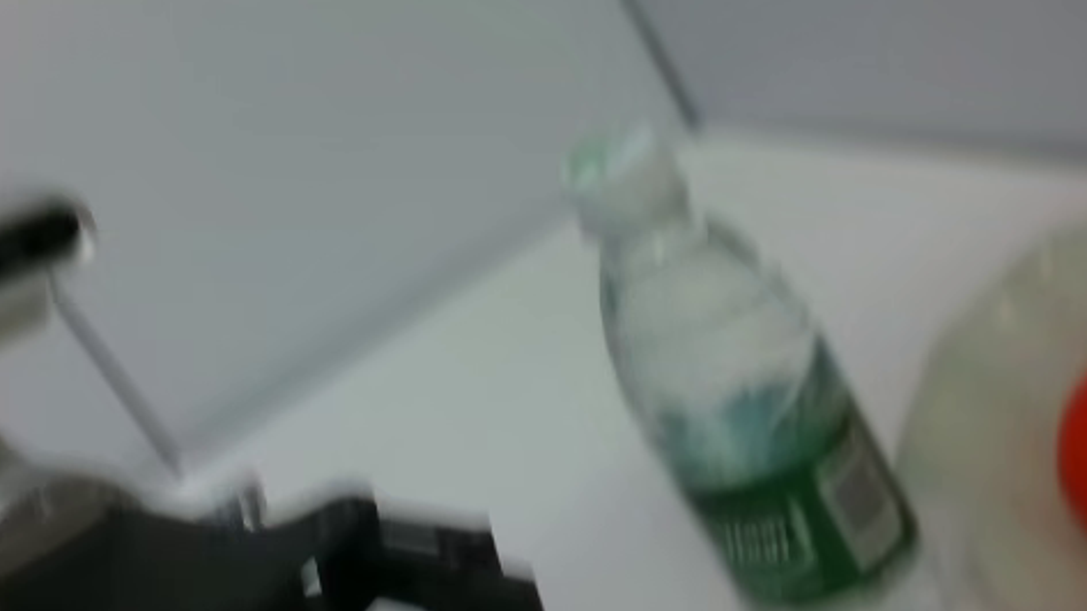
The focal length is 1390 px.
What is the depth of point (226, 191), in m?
0.839
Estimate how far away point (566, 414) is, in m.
0.656
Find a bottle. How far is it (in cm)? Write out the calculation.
Location: (738, 393)
Endpoints: (658, 453), (831, 352)
Apparent size = √((831 − 658)² + (453 − 352)²) = 200 px
Real size ≈ 5.7 cm
Distance = focal length × real size ÷ apparent size = 1390 × 5.7 ÷ 200 = 39.6 cm
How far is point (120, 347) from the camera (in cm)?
83.2
